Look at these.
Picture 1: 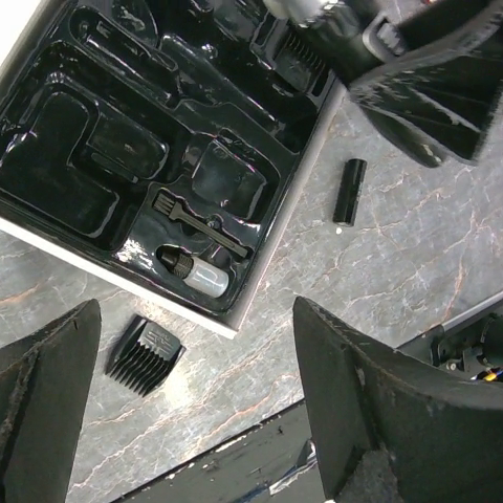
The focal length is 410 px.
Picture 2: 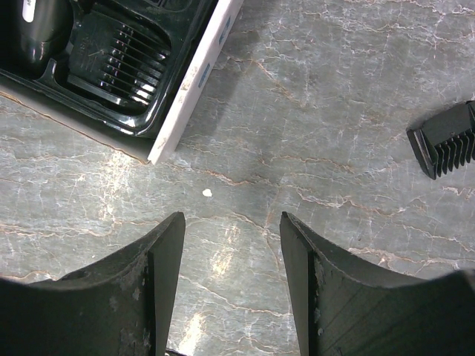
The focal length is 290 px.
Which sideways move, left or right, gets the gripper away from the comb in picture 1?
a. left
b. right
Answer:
b.
